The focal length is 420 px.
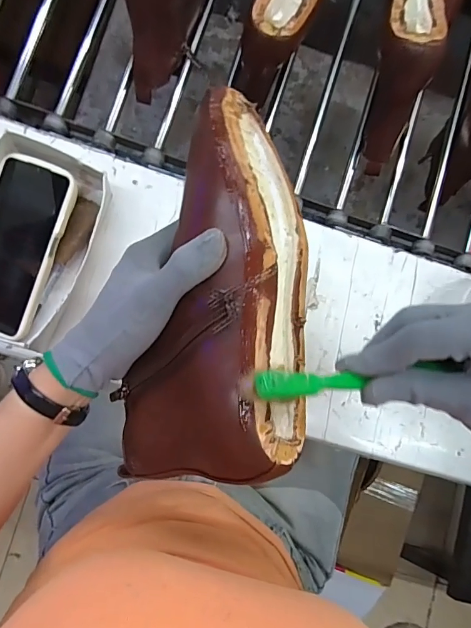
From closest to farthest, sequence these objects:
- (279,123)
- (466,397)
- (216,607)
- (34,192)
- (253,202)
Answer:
1. (216,607)
2. (466,397)
3. (253,202)
4. (34,192)
5. (279,123)

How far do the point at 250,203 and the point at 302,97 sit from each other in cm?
57.6

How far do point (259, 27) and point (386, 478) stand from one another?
95.0cm

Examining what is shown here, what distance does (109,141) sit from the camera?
19.62 inches

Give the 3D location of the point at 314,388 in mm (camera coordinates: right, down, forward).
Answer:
(43, 42, 228)

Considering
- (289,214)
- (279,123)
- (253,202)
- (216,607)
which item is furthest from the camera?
(279,123)

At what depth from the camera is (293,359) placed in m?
0.265

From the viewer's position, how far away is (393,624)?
117.1 centimetres

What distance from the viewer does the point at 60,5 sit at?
0.537 m

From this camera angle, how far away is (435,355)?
0.752 ft

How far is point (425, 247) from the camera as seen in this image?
0.535m

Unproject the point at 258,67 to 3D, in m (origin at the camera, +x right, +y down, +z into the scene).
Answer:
(0.025, -0.282, 0.512)

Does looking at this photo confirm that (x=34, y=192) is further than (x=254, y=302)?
Yes

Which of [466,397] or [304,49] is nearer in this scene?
[466,397]

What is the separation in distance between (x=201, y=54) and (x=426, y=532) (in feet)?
4.095

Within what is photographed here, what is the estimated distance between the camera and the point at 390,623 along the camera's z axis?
45.87 inches

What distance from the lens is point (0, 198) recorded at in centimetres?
41.2

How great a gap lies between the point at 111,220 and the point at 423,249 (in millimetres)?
375

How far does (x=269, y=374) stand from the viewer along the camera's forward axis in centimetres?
21.4

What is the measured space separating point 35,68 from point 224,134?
1.294 ft

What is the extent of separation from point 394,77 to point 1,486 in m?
0.532

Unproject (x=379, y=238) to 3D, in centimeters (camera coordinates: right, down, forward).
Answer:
(17.8, -9.1, 53.6)

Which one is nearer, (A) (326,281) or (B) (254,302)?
(B) (254,302)
